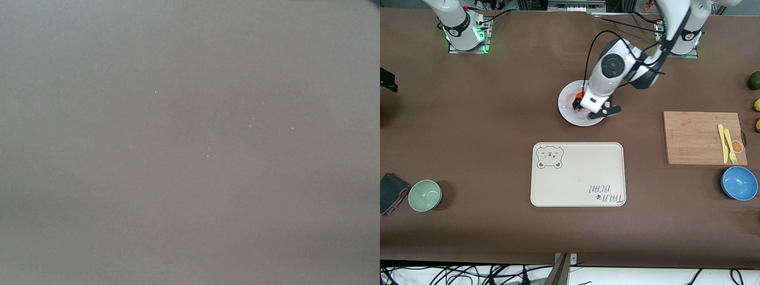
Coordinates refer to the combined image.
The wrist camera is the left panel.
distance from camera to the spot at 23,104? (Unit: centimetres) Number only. 57.4
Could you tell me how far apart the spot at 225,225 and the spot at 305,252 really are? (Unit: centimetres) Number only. 11.8
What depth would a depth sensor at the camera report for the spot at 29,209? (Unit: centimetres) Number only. 60.1
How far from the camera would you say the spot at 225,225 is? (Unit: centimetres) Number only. 57.0
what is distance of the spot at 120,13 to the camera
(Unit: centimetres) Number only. 53.7
